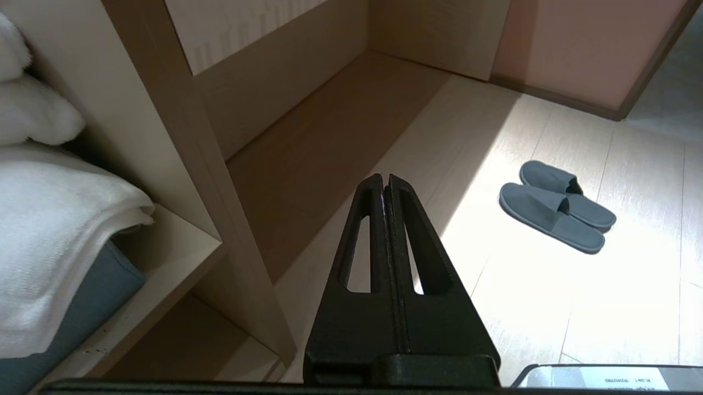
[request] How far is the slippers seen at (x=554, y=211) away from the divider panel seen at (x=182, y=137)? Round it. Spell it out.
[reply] Eighty-seven centimetres.
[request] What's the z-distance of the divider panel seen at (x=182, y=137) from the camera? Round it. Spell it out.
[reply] Twenty-eight centimetres.
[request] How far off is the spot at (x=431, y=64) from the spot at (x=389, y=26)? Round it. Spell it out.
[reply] Twenty-three centimetres.
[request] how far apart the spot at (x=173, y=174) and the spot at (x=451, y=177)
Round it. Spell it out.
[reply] Eighty-five centimetres.
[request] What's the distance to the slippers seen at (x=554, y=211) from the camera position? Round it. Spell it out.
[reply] Eighty-seven centimetres.
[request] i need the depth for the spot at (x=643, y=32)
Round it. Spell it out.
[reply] One hundred three centimetres.
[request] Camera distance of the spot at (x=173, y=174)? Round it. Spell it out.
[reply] Thirty-two centimetres.
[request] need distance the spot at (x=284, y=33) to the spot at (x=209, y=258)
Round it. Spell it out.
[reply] Ninety centimetres.
